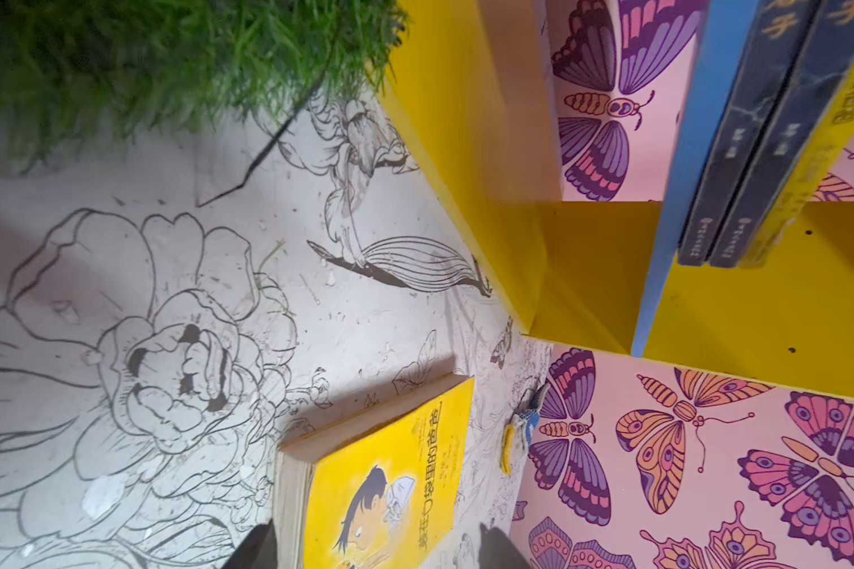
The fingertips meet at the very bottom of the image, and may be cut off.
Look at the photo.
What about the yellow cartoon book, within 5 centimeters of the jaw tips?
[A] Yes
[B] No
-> B
